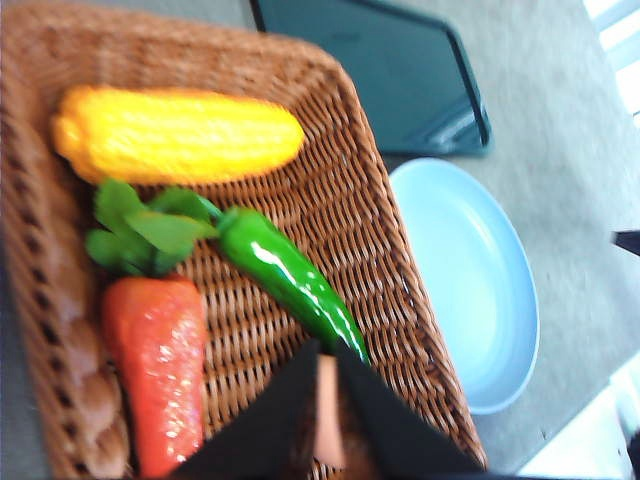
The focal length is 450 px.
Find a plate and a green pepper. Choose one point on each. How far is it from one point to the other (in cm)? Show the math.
Plate: at (467, 249), depth ≈ 42.1 cm
Green pepper: at (250, 240), depth ≈ 23.3 cm
Gap across the image ≈ 16.7 cm
Depth gap = 42.1 − 23.3 = 18.8 cm
Total distance = √(gap across the image² + depth gap²) = √(16.7² + 18.8²) = 25.1 cm
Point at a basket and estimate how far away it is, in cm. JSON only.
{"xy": [330, 199], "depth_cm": 29.0}
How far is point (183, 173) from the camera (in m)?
0.22
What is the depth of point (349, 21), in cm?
40.8
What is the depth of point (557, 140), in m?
0.61
